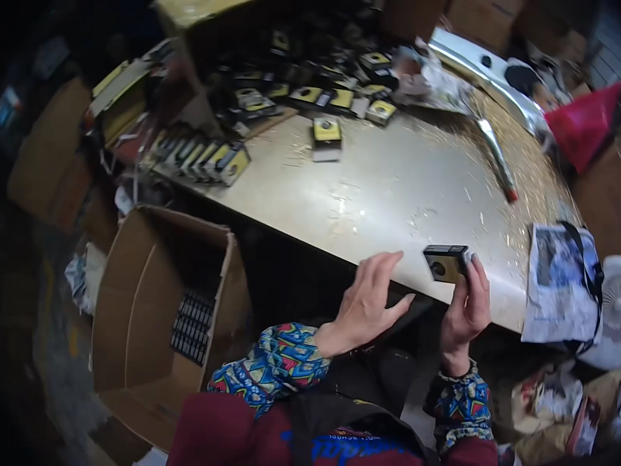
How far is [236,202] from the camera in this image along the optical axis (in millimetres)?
429

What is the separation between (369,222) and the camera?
40.6cm

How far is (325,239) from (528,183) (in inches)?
22.43

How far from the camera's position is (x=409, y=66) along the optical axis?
484 millimetres

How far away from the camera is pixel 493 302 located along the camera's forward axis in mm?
350

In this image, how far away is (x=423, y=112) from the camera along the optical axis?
1.552 ft

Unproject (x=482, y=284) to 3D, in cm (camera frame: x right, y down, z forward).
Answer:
(21.7, 6.6, 24.0)

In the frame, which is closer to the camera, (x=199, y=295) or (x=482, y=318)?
(x=482, y=318)

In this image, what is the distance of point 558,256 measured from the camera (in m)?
0.323

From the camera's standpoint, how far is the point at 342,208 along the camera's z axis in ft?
1.367

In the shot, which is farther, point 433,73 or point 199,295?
point 199,295

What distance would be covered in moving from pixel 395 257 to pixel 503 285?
284 mm

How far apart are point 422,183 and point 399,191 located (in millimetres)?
57

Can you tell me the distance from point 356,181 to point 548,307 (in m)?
0.508

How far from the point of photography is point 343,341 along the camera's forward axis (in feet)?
0.969

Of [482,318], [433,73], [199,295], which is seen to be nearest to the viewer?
[482,318]

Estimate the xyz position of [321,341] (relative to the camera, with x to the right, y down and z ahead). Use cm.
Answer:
(1.3, 14.8, 30.2)

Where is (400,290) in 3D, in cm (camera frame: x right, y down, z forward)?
(15.3, 9.9, 37.9)

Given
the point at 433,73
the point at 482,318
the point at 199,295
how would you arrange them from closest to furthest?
1. the point at 482,318
2. the point at 433,73
3. the point at 199,295

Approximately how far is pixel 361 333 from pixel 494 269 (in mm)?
311

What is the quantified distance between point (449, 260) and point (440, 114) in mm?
399

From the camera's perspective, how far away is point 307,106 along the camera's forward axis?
0.474 m
